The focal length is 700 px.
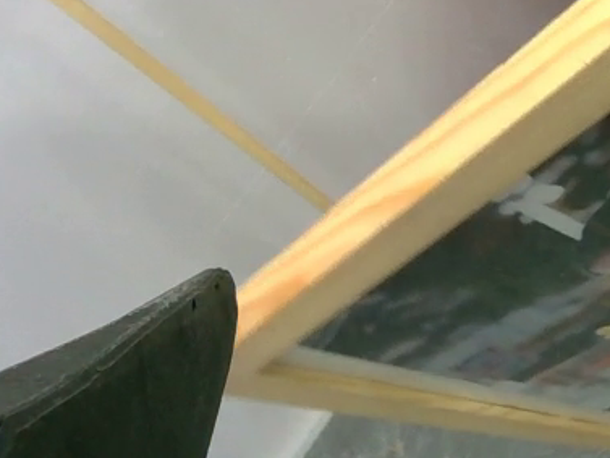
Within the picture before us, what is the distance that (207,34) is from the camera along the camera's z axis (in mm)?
653

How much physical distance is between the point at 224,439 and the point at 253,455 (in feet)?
0.147

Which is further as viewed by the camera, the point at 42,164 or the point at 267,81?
the point at 267,81

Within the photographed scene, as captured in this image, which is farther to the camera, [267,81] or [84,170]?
[267,81]

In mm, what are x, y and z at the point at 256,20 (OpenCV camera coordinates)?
(-43, -196, 666)

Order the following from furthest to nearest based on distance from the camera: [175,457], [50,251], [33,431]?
[50,251]
[175,457]
[33,431]

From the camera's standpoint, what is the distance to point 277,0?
668 mm

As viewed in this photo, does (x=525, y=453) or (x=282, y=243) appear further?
(x=282, y=243)

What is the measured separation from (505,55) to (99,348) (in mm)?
784

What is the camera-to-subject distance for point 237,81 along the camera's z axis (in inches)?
26.62

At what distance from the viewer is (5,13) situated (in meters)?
0.590

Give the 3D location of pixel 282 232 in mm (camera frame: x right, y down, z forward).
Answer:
(-20, 3, 746)

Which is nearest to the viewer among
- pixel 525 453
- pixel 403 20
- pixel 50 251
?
pixel 525 453

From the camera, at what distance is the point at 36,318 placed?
0.668 meters

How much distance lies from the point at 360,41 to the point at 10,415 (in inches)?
26.59

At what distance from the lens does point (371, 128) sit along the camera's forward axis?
2.481 feet

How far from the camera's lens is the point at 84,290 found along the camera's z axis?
67.9 cm

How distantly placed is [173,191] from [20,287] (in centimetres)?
14.9

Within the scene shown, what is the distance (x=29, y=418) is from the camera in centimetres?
8.4

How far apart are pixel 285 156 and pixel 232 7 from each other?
154 millimetres

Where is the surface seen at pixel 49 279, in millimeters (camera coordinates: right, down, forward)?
(-216, 42, 664)

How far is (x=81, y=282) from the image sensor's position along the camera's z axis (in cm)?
67.6

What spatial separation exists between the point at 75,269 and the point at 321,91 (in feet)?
0.923
